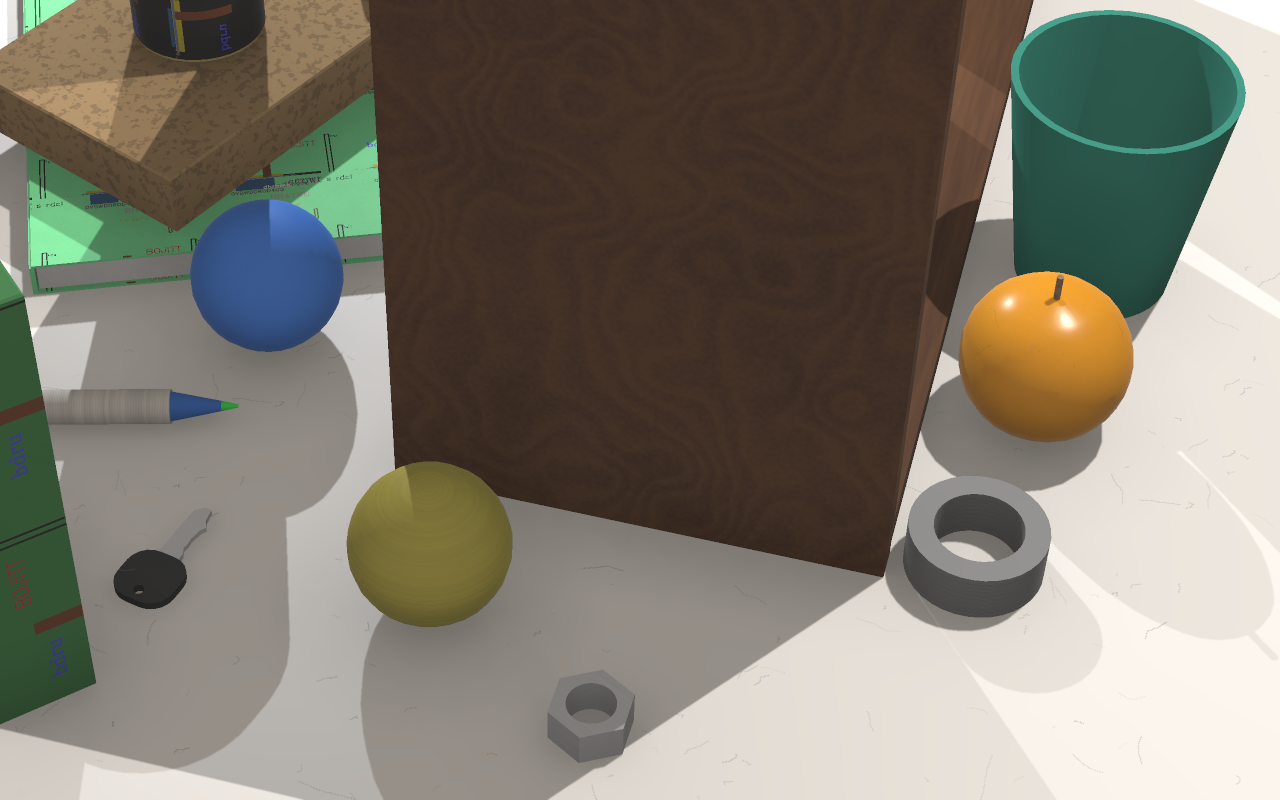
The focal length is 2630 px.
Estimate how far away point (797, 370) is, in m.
0.863
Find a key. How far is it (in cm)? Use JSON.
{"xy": [160, 567], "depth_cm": 91.0}
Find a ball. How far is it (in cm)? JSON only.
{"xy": [429, 544], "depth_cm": 86.0}
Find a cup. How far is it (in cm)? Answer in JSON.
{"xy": [1110, 190], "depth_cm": 96.0}
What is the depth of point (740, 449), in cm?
89.5
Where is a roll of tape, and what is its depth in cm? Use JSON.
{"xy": [970, 577], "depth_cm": 89.6}
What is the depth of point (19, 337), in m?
0.762
